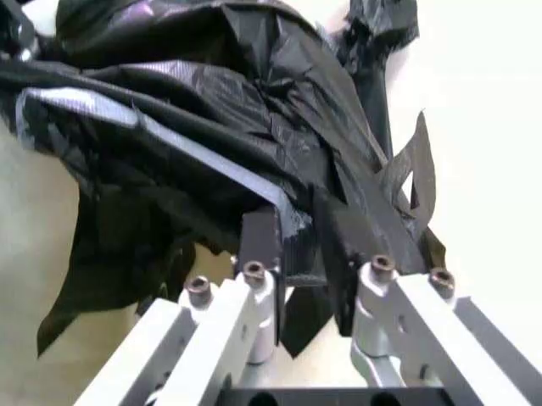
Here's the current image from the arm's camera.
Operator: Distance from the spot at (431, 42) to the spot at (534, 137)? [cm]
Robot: I get 13.1 cm.
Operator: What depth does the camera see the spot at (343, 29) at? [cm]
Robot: 35.2 cm or so.
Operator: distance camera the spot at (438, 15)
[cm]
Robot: Its depth is about 31.2 cm.
